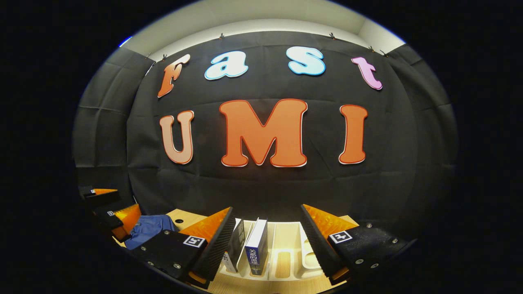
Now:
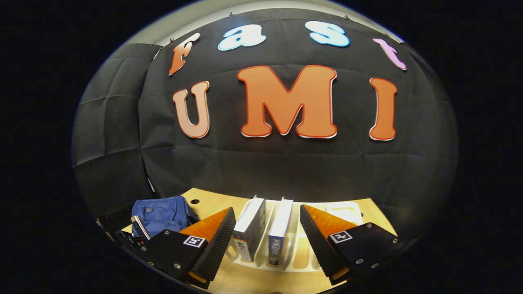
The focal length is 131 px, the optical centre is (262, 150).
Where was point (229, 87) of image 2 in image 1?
[211, 119]
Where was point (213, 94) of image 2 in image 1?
[197, 124]
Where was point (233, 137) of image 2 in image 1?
[214, 166]
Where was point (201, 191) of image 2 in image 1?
[184, 212]
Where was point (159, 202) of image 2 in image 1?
[146, 218]
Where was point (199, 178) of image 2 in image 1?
[182, 200]
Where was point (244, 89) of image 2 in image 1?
[225, 122]
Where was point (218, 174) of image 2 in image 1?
[200, 197]
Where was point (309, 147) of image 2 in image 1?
[282, 174]
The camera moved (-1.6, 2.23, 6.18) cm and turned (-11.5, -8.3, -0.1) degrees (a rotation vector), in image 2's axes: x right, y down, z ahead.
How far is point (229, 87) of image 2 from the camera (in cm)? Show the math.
Same point in image 1: (211, 119)
Lens distortion: too large to triangulate
Estimated depth ~ 45.1 cm
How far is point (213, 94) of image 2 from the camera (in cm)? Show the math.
Same point in image 1: (197, 124)
Lens distortion: too large to triangulate
Estimated depth ~ 47.9 cm
